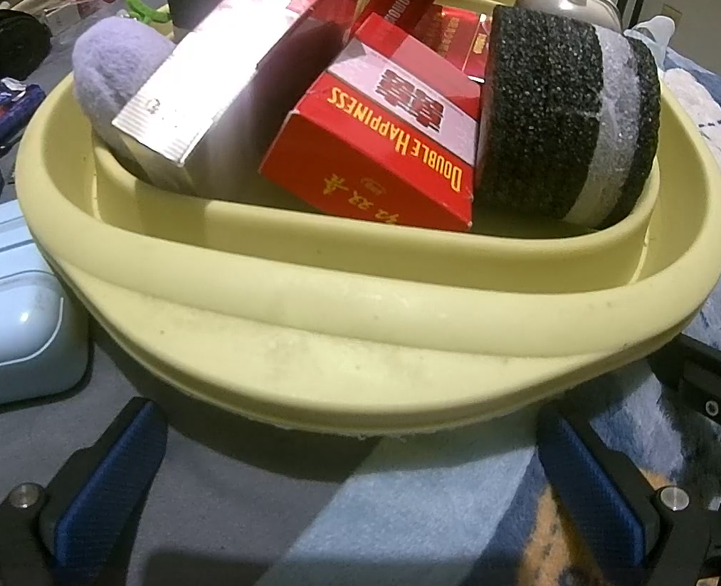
Q: At what distance from the camera does pixel (666,394) appear? (Unit: centimeters) No need to be exact. Reply in plain English.
A: I'd say 11 cm.
Q: Tell me how far into the scene pixel (147,325) sits, measured from the camera. (Unit: centimeters) No need to be exact. Reply in plain English.
A: It's roughly 7 cm from the lens.
Q: Which is closer to the camera if you compare pixel (53,463) and pixel (309,291)? Reply in plain English.
A: Pixel (309,291) sits closer.
Q: What's the distance from my viewpoint to pixel (135,263)? (Unit: centimeters) No need to be exact. Reply in plain English.
A: Looks like 7 cm.
Q: In this picture, how far from the camera is pixel (50,232)? (Unit: centimeters) No need to be exact. Reply in plain English.
A: About 8 cm from the camera.
Q: How far does the camera sit from pixel (371,202)? (Unit: centimeters) No need to be exact. Reply in plain English.
A: I'd estimate 10 cm.
Q: From pixel (371,202), how far is pixel (666,394)? (Unit: centimeters) No need to be exact. Reply in plain English.
A: About 11 cm apart.
